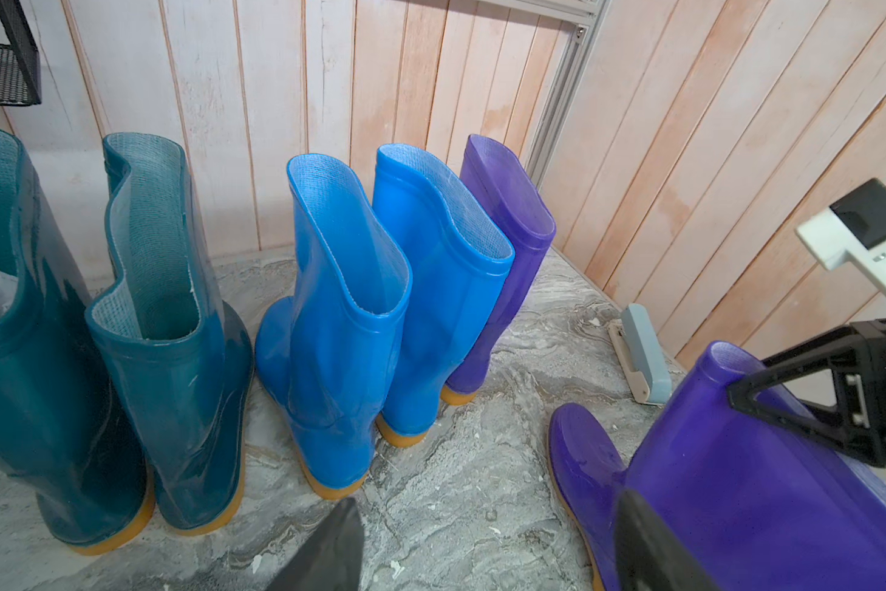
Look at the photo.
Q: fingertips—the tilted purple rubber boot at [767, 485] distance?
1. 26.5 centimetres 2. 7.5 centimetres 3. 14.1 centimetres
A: 1
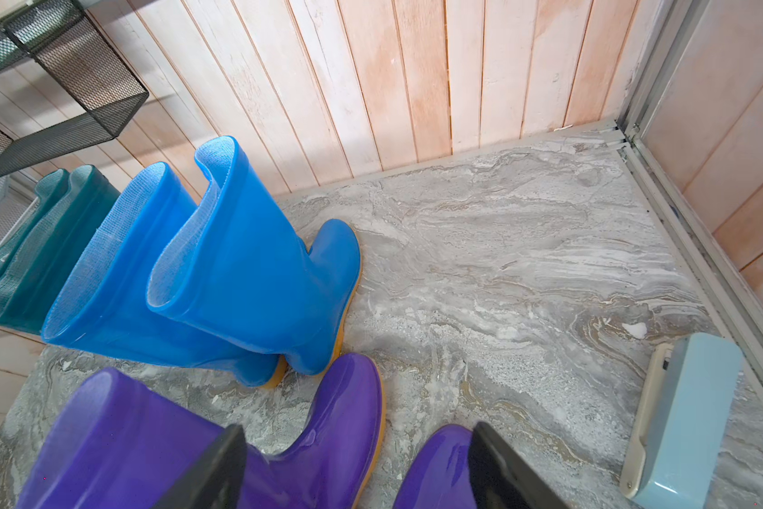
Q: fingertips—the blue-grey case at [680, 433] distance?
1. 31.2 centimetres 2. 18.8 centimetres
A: 1
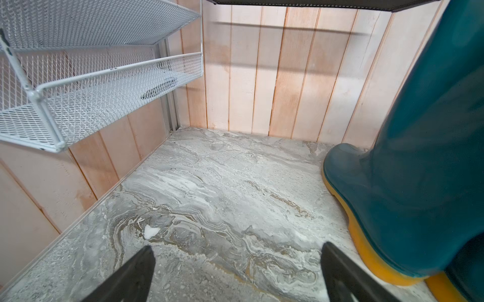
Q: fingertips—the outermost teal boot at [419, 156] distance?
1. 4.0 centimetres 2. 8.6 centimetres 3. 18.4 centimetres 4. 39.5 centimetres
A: 3
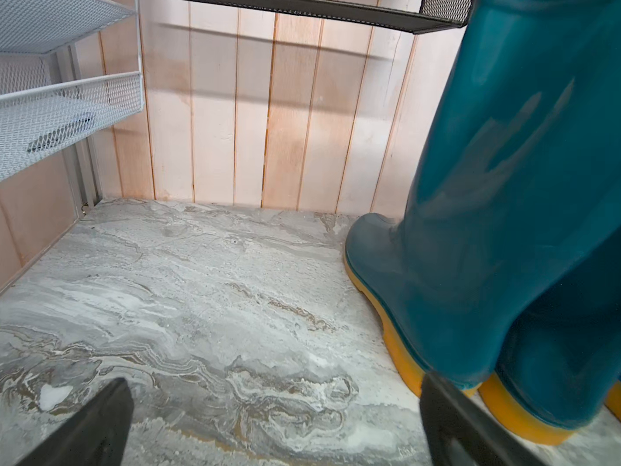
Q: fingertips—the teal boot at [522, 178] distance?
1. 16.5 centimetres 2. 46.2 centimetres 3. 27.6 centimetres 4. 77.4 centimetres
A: 1
